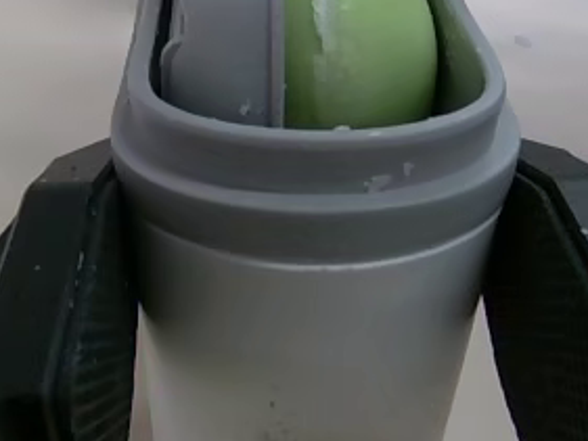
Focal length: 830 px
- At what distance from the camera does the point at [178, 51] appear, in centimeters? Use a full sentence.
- The point at [178, 51] lies at roughly 7.8 cm from the camera.
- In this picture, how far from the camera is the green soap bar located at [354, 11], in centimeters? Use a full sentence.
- The camera sees the green soap bar located at [354, 11] at a depth of 7.9 cm.
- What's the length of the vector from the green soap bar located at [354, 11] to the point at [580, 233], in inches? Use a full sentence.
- The 3D distance between the green soap bar located at [354, 11] and the point at [580, 233] comes to 1.1 in.
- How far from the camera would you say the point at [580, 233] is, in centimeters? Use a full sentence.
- From the lens, the point at [580, 233] is about 7.2 cm away.
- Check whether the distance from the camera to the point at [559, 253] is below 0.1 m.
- yes
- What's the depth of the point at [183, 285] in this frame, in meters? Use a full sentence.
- The point at [183, 285] has a depth from the camera of 0.079 m.
